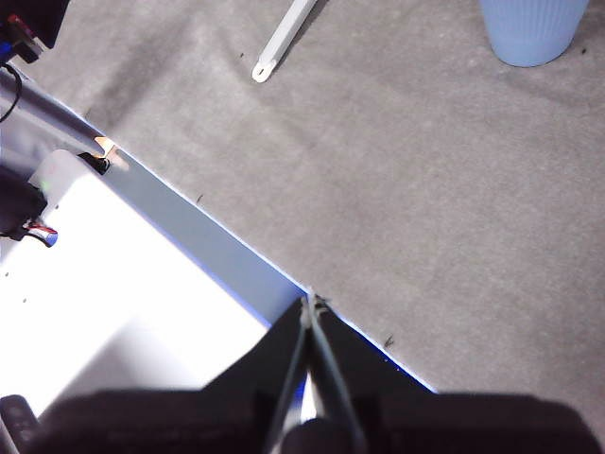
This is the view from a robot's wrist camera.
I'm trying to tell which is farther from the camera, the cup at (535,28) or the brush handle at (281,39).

I'd go with the brush handle.

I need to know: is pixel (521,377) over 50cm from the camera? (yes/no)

no

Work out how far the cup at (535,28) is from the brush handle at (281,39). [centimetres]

Close to 23.2cm.

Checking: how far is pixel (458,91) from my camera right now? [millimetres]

The depth is 332mm.

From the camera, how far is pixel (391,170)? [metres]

Estimated at 0.334m.

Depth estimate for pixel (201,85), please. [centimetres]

About 44.6cm from the camera.

